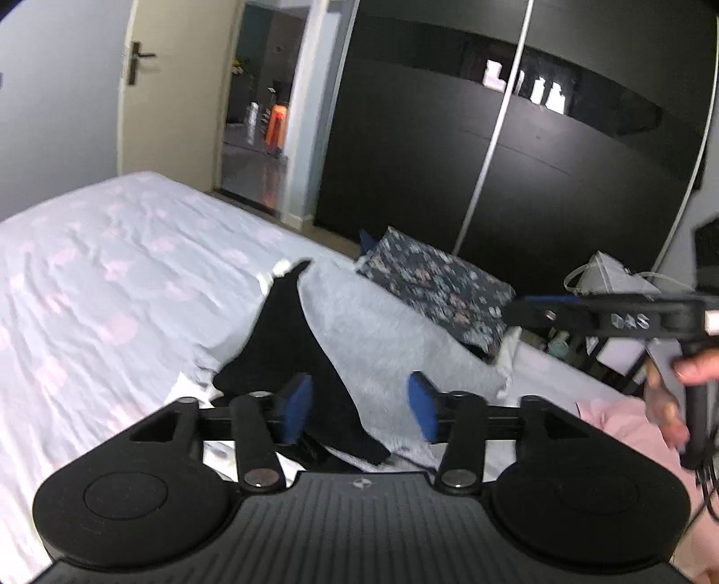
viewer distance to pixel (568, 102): 104 centimetres.
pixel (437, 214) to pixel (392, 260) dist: 123 centimetres.
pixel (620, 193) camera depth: 107 centimetres.
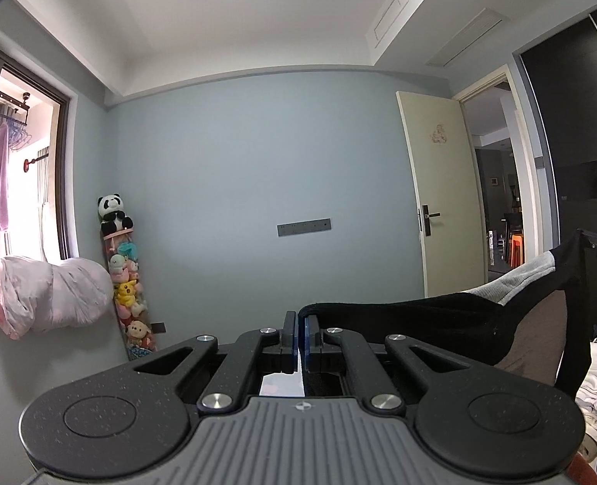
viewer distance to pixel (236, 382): 7 centimetres.
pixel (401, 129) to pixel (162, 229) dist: 212 centimetres.
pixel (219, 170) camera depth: 208 centimetres.
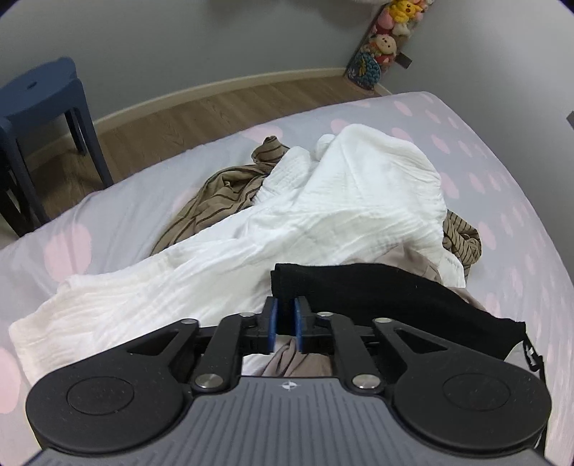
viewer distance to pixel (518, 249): 60 centimetres.
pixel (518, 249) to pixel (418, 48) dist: 149 centimetres.
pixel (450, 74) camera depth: 125 centimetres.
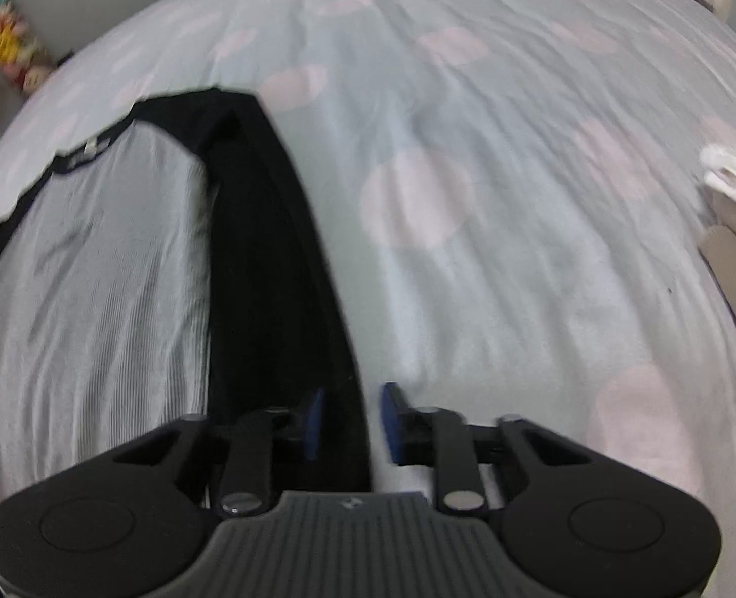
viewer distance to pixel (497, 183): 21 centimetres.
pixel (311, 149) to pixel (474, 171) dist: 11 centimetres.
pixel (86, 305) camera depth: 23 centimetres.
